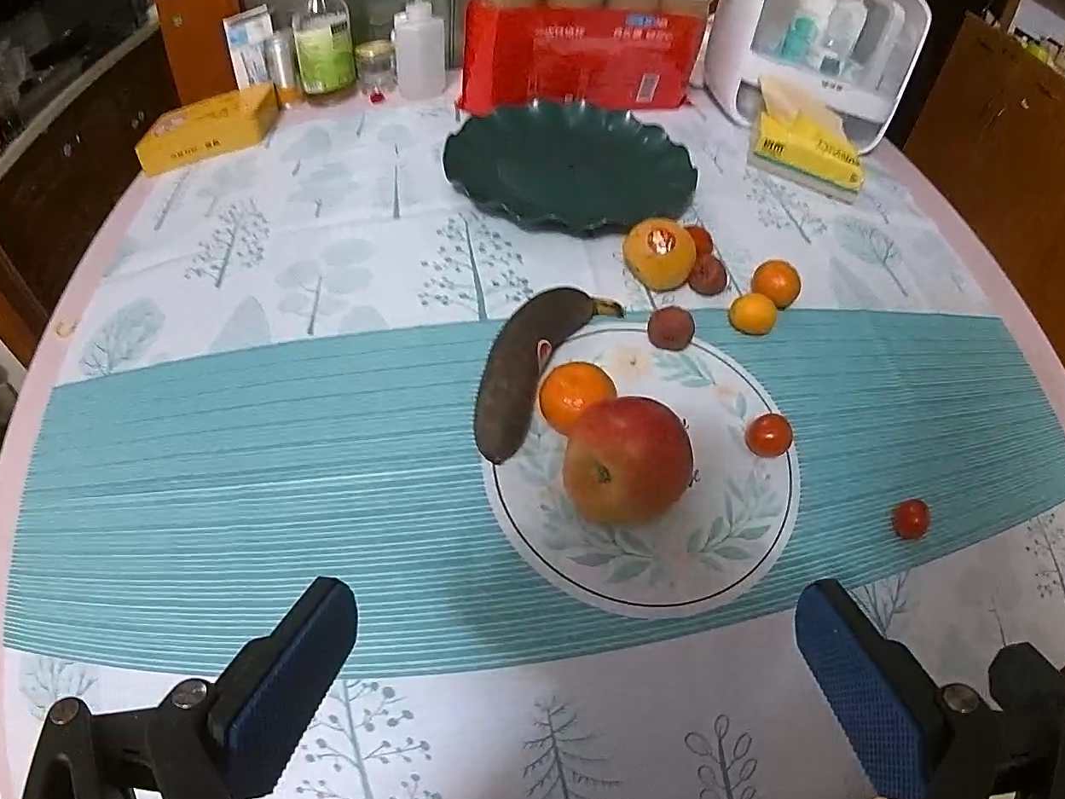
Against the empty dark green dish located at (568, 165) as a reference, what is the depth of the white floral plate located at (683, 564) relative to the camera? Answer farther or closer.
Closer.
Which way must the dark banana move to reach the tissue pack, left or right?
Right.
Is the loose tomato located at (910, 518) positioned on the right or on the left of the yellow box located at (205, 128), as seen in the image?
Right.
